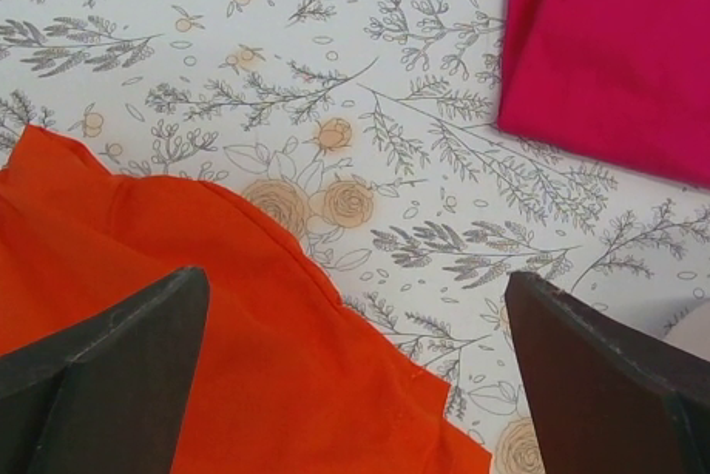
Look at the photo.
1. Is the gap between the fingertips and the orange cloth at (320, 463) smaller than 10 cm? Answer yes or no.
No
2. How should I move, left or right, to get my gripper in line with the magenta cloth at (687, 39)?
Right
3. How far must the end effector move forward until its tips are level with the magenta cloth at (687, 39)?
21.8 cm
